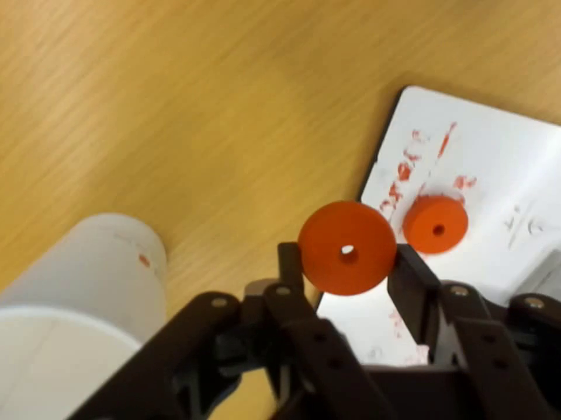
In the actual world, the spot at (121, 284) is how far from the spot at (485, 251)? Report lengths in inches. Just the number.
8.7
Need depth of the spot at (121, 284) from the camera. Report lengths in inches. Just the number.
6.7
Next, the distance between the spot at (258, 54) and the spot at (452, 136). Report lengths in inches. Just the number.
4.5
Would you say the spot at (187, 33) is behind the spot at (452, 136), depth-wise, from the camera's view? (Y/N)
N
